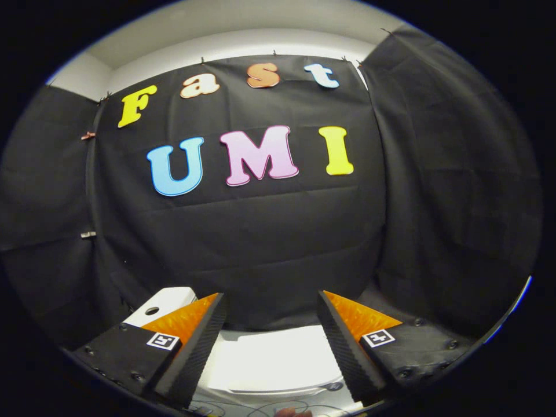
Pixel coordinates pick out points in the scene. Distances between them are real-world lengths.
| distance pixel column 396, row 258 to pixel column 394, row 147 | 83.6 cm |
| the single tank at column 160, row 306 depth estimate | 40.3 cm |
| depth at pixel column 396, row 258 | 104.6 cm |
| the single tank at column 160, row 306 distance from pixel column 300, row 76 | 158.9 cm |
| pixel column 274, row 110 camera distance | 98.1 cm |
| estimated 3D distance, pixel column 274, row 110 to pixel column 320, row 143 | 35.4 cm |
